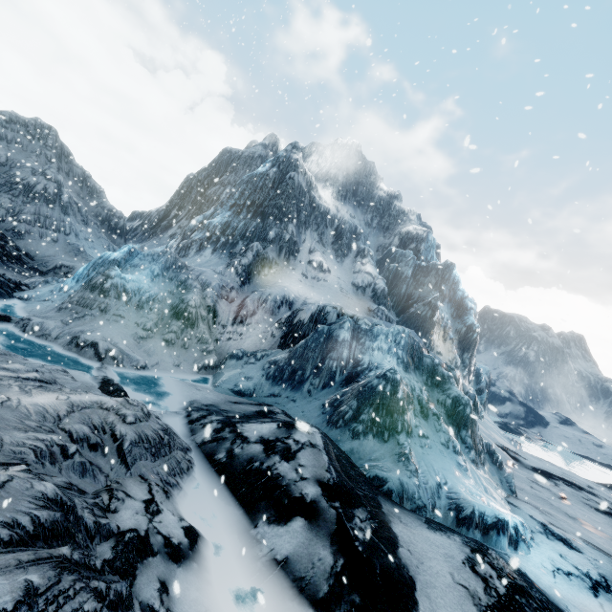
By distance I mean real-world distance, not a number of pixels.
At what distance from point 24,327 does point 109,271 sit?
3737 millimetres

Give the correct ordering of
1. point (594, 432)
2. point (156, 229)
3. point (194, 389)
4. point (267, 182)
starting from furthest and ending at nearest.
point (594, 432) → point (156, 229) → point (267, 182) → point (194, 389)

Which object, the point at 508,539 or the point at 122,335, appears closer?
the point at 508,539

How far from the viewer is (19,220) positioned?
71.0 ft

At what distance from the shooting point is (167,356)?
42.5 feet

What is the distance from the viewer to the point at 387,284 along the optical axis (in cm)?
3044

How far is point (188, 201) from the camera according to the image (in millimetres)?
37344

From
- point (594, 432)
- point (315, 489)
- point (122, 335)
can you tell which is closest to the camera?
point (315, 489)

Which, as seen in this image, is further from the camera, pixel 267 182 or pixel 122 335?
pixel 267 182

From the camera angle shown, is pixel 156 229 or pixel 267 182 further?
pixel 156 229

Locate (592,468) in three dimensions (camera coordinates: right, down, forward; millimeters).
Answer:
(31676, 17927, 33844)

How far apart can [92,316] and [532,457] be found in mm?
28860

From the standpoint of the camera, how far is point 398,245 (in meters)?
35.1

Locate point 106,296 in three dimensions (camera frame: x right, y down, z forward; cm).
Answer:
(-847, -39, 1300)

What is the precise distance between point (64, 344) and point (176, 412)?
17.0 ft

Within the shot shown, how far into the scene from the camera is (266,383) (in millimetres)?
13203

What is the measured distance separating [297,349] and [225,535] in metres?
8.79

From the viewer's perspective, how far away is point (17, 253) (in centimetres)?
1958

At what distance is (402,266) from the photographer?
102 ft

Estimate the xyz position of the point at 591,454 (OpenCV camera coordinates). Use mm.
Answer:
(39819, 20743, 42688)

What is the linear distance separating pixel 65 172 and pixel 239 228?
20090 millimetres

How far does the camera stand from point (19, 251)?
2036 cm

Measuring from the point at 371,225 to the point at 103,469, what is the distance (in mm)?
37545
